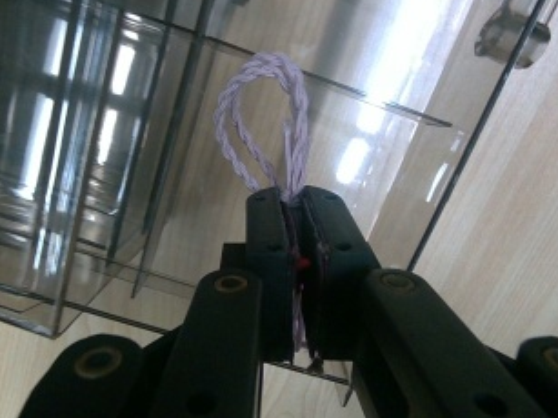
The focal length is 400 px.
(1) the camera and pixel (444, 308) less than 9 centimetres apart?
Solution: Yes
(2) For this image, determine the depth of pixel (353, 157). Answer in cm. Just the number.
Solution: 18.7
(3) How far into the scene is pixel (424, 206), counting from the camera? Answer in cm. Just the number.
Solution: 19.3
